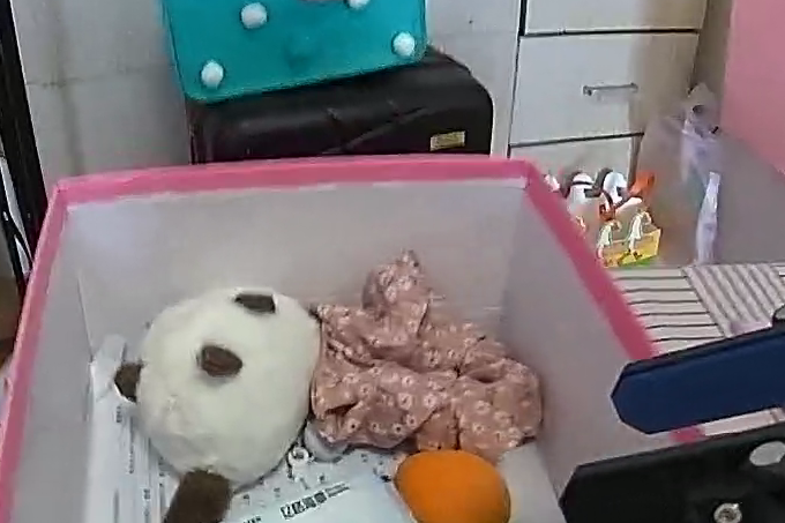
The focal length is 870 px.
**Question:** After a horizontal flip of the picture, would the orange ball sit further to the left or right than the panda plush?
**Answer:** left

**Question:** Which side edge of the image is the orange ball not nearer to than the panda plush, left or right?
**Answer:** left

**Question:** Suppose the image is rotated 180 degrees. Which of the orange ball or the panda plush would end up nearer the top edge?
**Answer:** the orange ball

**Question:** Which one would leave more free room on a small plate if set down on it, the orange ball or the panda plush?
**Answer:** the orange ball

